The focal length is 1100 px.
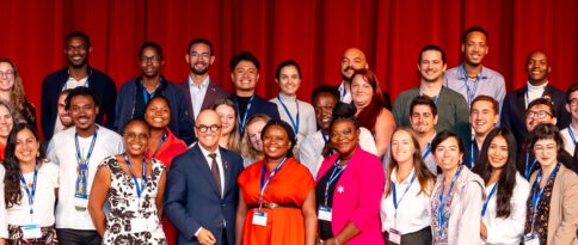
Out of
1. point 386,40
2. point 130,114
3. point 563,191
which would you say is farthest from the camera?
point 386,40

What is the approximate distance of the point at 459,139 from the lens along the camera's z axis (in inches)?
231

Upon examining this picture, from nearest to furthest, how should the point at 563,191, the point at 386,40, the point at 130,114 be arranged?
the point at 563,191, the point at 130,114, the point at 386,40

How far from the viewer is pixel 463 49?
723cm

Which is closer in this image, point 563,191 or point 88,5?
point 563,191

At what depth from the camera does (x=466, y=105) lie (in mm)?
6842

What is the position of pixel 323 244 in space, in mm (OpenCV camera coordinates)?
(182, 650, 5866)

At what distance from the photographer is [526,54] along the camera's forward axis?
8.60 meters

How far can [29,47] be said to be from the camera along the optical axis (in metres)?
8.73

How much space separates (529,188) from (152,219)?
6.58ft

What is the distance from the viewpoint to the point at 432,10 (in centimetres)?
871

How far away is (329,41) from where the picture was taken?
8746mm

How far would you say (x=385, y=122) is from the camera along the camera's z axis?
6.54 meters

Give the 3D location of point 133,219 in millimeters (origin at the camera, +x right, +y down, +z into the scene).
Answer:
(-825, 512, 5834)

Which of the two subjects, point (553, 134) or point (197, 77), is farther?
point (197, 77)

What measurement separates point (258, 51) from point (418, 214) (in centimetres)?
329

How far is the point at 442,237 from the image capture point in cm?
577

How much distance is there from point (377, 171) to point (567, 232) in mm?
1030

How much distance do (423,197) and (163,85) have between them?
2.10 m

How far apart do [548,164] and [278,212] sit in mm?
1435

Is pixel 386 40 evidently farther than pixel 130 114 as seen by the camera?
Yes

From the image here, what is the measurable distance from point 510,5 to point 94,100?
386 centimetres

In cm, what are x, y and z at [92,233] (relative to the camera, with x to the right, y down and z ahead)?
(-108, 61, 608)
